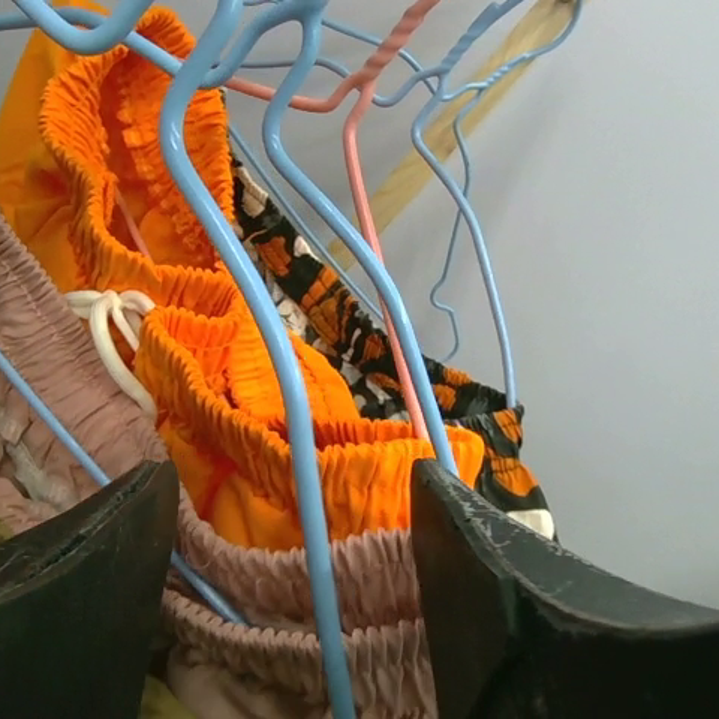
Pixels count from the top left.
The approach depth from the fingertips to the black patterned garment at (x=318, y=306) is about 6.4 in.
